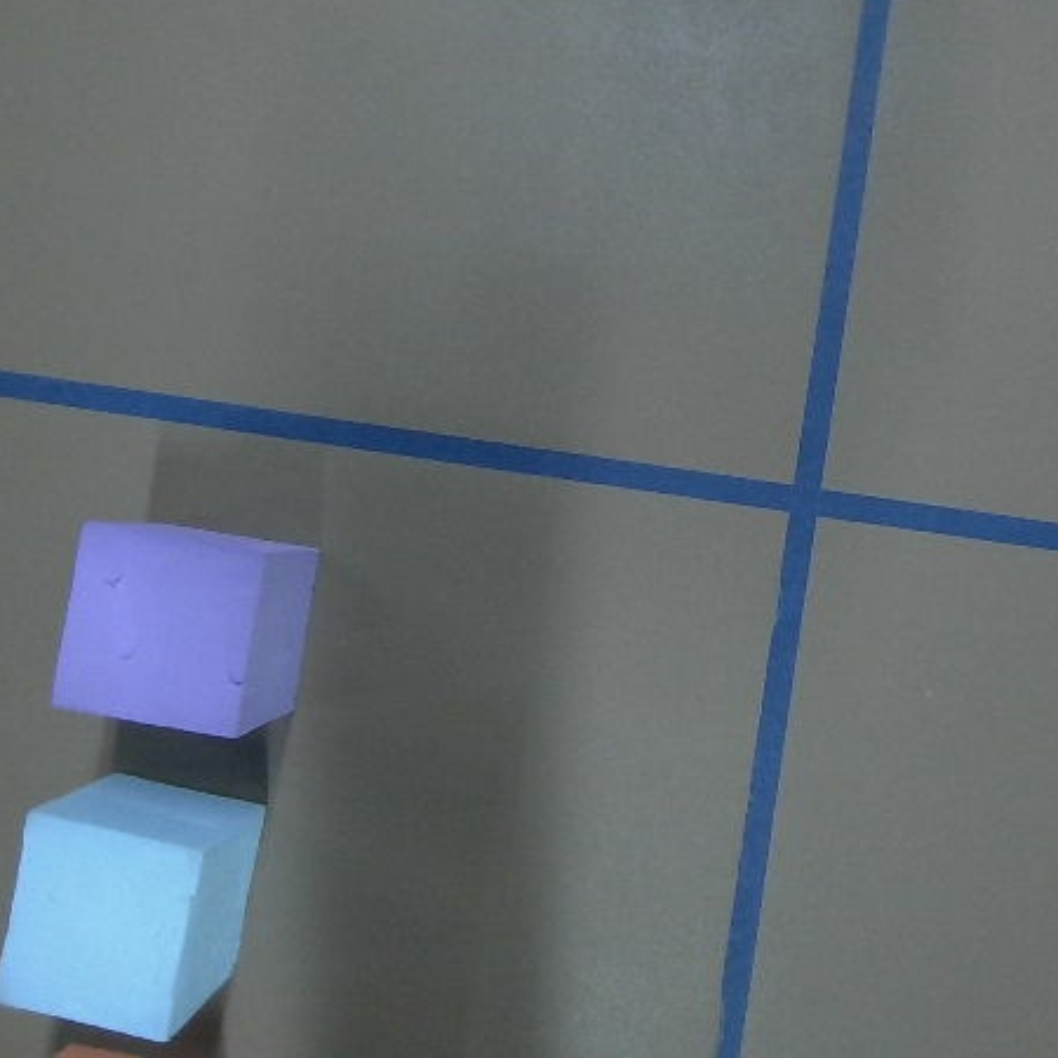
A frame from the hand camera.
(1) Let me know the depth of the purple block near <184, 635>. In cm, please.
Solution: Its depth is about 34.3 cm.
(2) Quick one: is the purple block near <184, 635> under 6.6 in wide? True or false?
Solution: True
